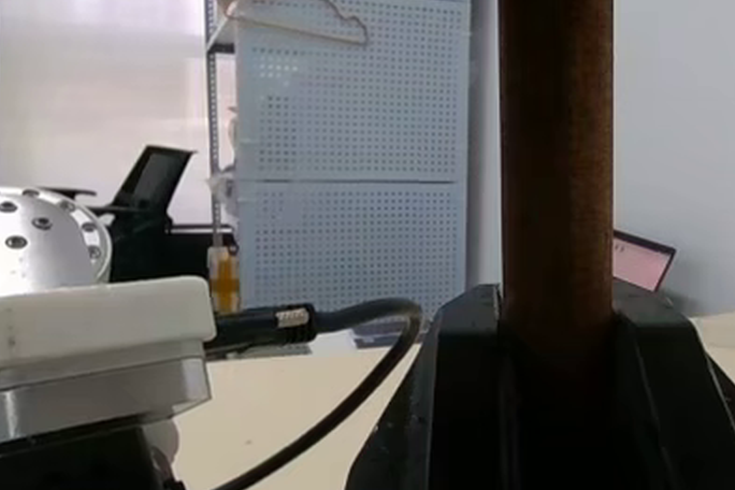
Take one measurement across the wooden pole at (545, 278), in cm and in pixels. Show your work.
Actual span: about 1.1 cm
Edges: (504, 278), (610, 278)
Span in pixels = 610 - 504 = 106 px
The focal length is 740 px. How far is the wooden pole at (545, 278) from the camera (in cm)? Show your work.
Distance = focal length * actual span / span in pixels = 740 * 1.1 / 106 = 7.7 cm
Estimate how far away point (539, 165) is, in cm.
7.7
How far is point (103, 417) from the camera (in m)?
0.15
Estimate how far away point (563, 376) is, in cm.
7.7
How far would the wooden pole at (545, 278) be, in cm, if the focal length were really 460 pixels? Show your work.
Distance = focal length * actual span / span in pixels = 460 * 1.1 / 106 = 4.8 cm
